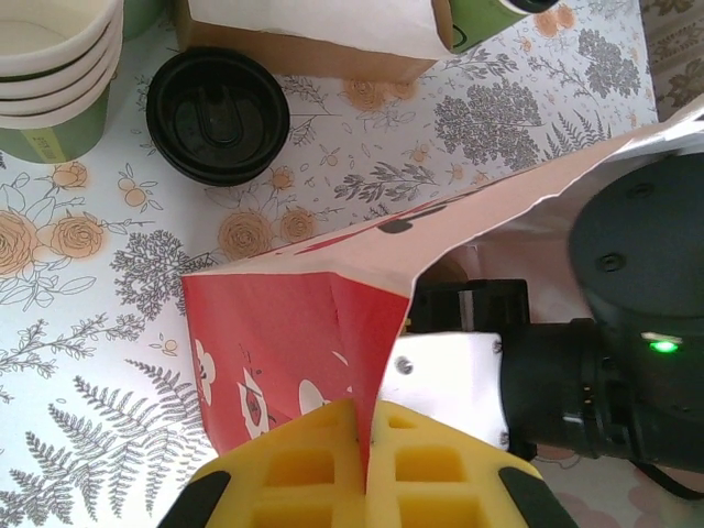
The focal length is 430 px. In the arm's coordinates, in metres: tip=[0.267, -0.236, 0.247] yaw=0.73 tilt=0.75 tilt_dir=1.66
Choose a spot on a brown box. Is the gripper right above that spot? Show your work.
Brown box: at (282, 54)
Spot straight below the gripper: (199, 353)
Offset right in the image ≈ 0.045 m
Offset up in the image ≈ 0.216 m
Image right, in the arm's axes = (cos(yaw), sin(yaw)) = (cos(0.73), sin(0.73)) = (0.745, 0.667)
Image up, in the arm's axes = (-sin(yaw), cos(yaw)) = (-0.667, 0.745)
Move = offset right × image right + offset up × image up = 0.045 × (0.745, 0.667) + 0.216 × (-0.667, 0.745) = (-0.111, 0.191) m
Target = tip + move = (0.267, -0.236) + (-0.111, 0.191) = (0.156, -0.045) m
Distance to move = √((-0.111)² + 0.191²) = 0.221 m
Lined up (within 0.02 m)? 0.221 ≥ 0.02, so no
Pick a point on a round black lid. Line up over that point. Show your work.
Round black lid: at (218, 118)
Spot straight below the gripper: (199, 353)
Offset right in the image ≈ 0.004 m
Offset up in the image ≈ 0.162 m
Image right, in the arm's axes = (cos(yaw), sin(yaw)) = (cos(0.73), sin(0.73)) = (0.745, 0.667)
Image up, in the arm's axes = (-sin(yaw), cos(yaw)) = (-0.667, 0.745)
Move = offset right × image right + offset up × image up = 0.004 × (0.745, 0.667) + 0.162 × (-0.667, 0.745) = (-0.105, 0.123) m
Target = tip + move = (0.267, -0.236) + (-0.105, 0.123) = (0.162, -0.113) m
Distance to move = √((-0.105)² + 0.123²) = 0.162 m
Lined up to begin with (within 0.02 m)? 0.162 ≥ 0.02, so no
